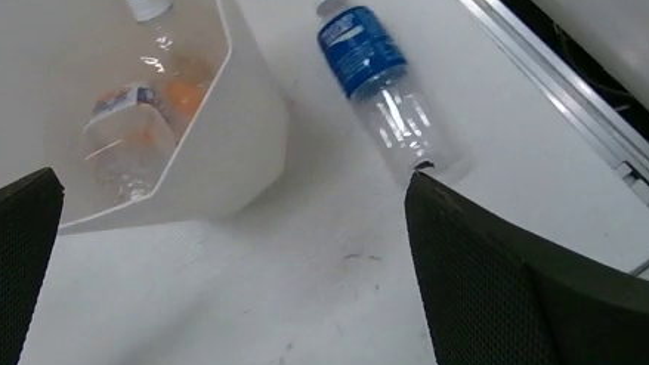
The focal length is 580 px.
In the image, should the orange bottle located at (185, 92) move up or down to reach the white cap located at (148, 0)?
up

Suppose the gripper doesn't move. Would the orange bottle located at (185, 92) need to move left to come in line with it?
no

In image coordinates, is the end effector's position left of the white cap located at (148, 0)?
no

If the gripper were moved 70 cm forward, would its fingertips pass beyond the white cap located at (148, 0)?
yes

